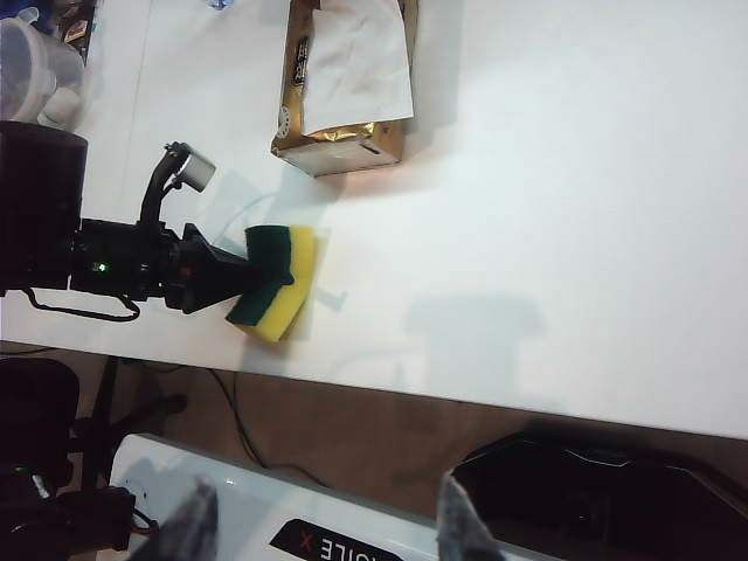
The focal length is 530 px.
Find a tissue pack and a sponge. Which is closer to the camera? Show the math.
Tissue pack: at (354, 146), depth ~ 39.5 cm
Sponge: at (284, 250), depth ~ 46.4 cm
Comparison: 39.5 < 46.4
Closer: tissue pack
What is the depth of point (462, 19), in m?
0.404
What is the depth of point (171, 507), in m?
0.530
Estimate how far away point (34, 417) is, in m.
1.649
